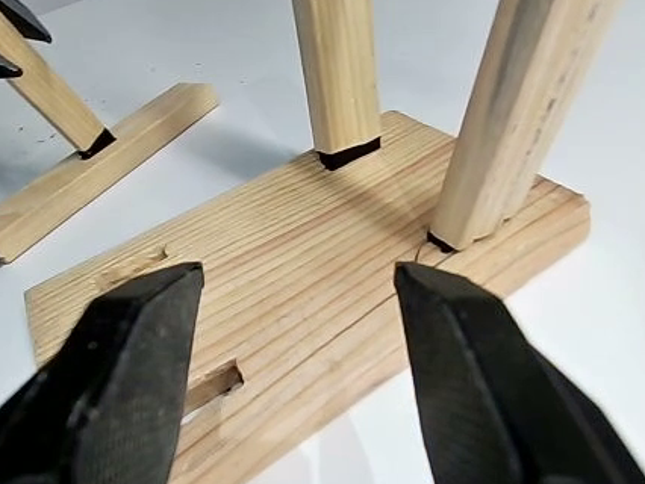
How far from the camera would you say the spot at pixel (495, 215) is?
0.182 metres.
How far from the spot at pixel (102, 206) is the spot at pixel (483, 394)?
0.300 metres.
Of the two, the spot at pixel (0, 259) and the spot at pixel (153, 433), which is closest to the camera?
The spot at pixel (153, 433).
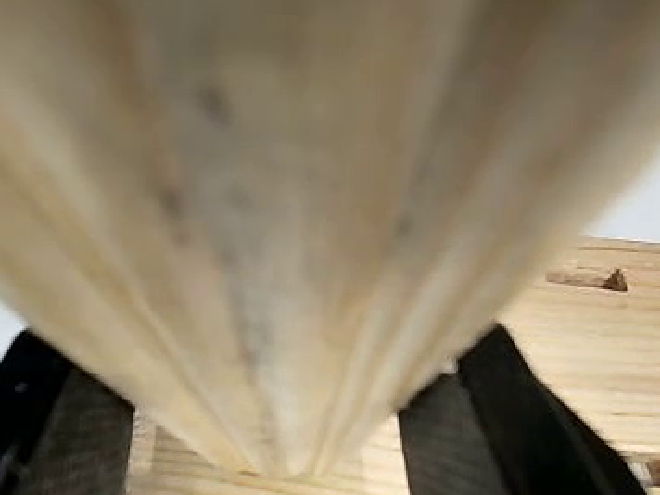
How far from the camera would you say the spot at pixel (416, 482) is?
0.083 metres.
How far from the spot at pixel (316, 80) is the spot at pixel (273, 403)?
0.045 metres.
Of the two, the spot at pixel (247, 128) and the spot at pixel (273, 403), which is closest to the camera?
The spot at pixel (247, 128).
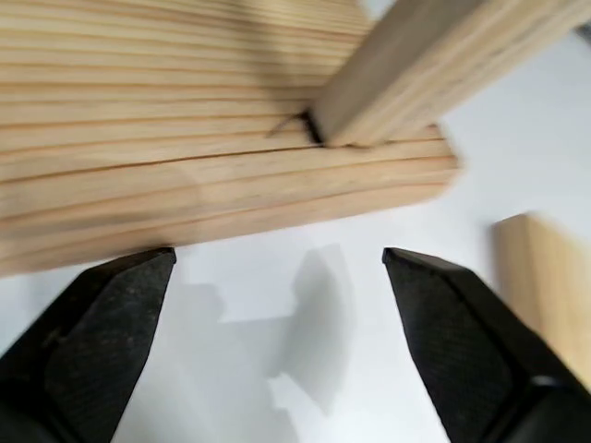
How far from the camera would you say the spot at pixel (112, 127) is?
0.086 metres.
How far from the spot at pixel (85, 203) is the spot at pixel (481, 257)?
0.174 metres.
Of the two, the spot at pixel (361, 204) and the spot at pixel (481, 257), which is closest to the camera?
The spot at pixel (361, 204).
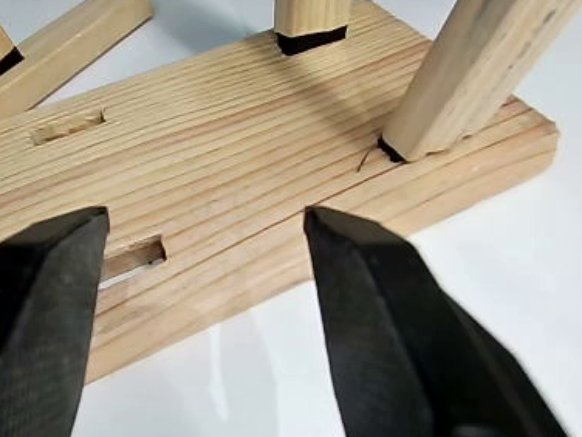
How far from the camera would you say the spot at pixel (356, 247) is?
0.079 metres.
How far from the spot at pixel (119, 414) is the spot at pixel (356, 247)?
0.120 metres.
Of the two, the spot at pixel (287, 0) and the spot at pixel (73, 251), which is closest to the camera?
The spot at pixel (73, 251).
